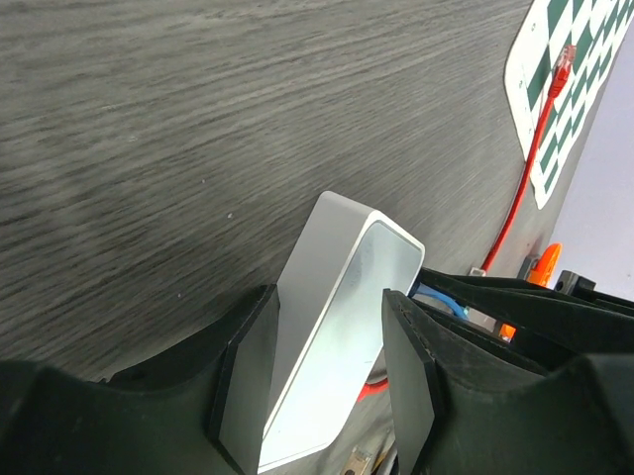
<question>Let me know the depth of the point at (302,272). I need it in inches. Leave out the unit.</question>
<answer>5.9</answer>
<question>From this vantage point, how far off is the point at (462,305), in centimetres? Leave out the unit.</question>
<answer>23.0</answer>
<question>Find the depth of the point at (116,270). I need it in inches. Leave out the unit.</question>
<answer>4.1</answer>
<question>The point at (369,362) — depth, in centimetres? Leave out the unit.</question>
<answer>19.5</answer>
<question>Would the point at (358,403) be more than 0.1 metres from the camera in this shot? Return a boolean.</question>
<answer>True</answer>
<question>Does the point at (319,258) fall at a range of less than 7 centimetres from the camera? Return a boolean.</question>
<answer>False</answer>
